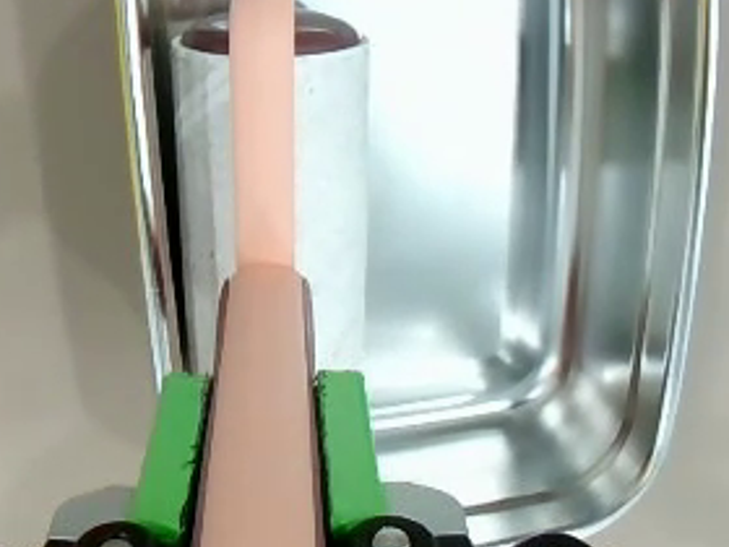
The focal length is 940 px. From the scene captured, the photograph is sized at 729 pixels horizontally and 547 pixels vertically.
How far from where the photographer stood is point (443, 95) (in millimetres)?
247

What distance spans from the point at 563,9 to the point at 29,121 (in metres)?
0.143

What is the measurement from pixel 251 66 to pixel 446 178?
107 mm

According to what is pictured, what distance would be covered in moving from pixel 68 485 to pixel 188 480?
0.547 ft

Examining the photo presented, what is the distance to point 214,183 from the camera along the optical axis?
0.605 feet

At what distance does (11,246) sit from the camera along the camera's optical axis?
238mm

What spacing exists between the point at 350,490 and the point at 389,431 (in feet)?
0.529

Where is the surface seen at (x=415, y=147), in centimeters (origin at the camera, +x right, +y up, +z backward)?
(1.4, 3.4, -25.2)

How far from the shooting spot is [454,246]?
26.6cm

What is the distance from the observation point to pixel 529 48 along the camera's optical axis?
247 mm

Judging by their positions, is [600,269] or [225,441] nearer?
[225,441]

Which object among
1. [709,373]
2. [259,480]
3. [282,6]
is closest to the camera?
[259,480]

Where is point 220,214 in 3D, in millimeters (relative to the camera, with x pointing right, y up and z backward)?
(-29, 12, -186)

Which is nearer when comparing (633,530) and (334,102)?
(334,102)

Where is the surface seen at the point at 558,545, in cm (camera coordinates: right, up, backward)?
(2.3, -3.2, -10.8)

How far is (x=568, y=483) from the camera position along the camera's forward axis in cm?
25.5

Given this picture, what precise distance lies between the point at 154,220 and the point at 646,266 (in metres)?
0.125

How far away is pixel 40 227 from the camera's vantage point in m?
0.237

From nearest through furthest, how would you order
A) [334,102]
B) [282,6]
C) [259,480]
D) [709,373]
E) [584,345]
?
[259,480] → [282,6] → [334,102] → [584,345] → [709,373]

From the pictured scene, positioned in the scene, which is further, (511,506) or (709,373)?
(709,373)

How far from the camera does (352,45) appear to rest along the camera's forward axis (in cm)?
18.9

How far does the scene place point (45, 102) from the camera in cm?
22.4
